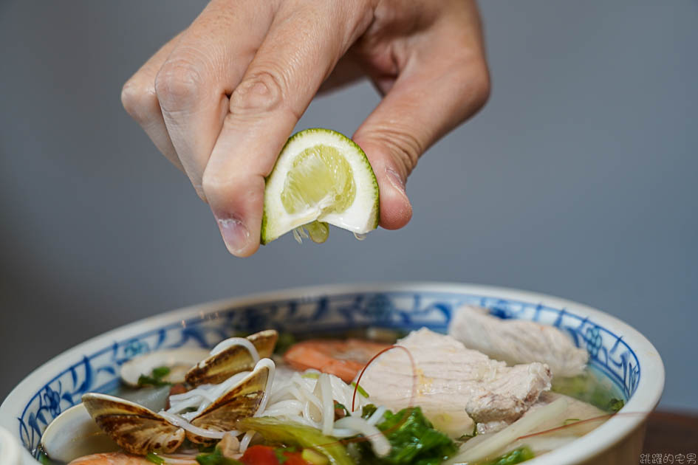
Exceeds 7.6 centimetres in width: the lime wedge? True or false? -> false
How far apart, point to point, are the clam shell at <133, 424> and the boiled meat slice at <453, 381>? Report lengths in centimetres. -> roughly 11.6 centimetres
If I'm looking through this camera, how far away is the shrimp at <333, 356>? Report lengths in centimetres. -> roughly 40.9 centimetres
